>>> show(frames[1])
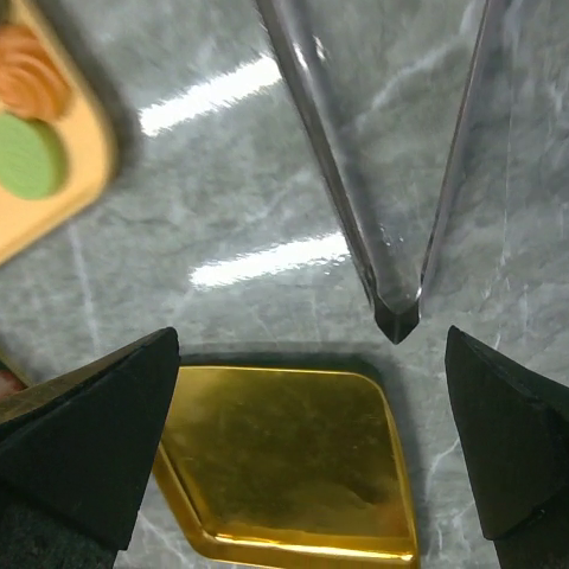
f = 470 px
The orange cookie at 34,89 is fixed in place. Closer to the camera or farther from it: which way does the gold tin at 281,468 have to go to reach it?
closer
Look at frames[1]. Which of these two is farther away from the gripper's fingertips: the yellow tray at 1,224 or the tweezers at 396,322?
the yellow tray
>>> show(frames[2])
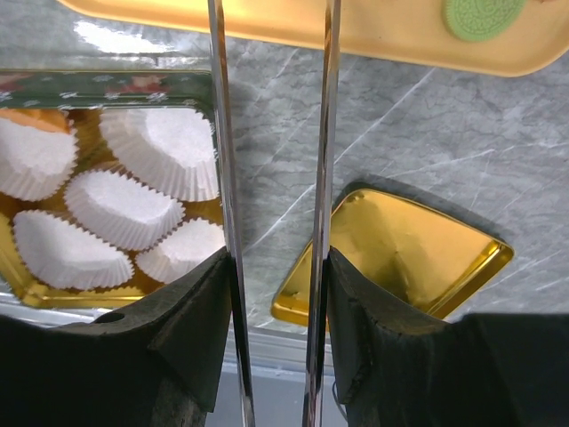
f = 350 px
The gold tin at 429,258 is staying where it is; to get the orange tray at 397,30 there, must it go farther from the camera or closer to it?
farther
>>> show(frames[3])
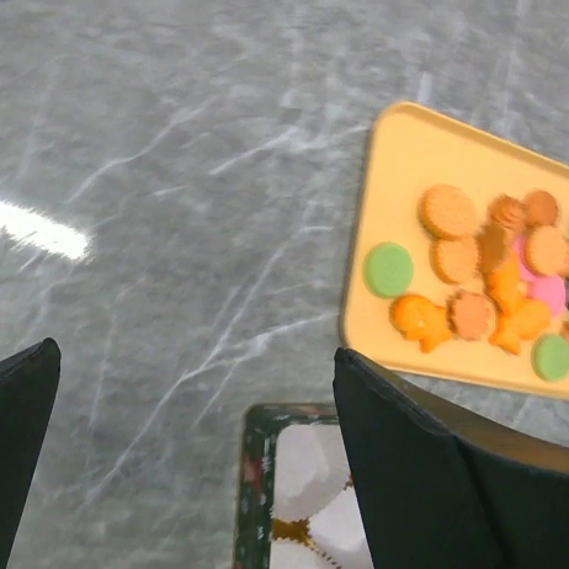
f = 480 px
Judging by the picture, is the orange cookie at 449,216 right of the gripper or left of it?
right
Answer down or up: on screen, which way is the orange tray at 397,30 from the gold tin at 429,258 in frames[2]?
up
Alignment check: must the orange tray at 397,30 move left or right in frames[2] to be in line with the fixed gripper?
left
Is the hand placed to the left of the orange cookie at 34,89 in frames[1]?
no
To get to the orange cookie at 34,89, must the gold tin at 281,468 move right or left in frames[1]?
left
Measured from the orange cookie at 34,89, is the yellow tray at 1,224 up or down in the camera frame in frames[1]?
down
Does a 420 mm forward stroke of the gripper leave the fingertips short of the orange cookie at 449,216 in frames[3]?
no
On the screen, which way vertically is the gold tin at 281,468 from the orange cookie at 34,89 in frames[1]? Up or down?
down
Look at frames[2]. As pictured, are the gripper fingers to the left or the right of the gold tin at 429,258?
left
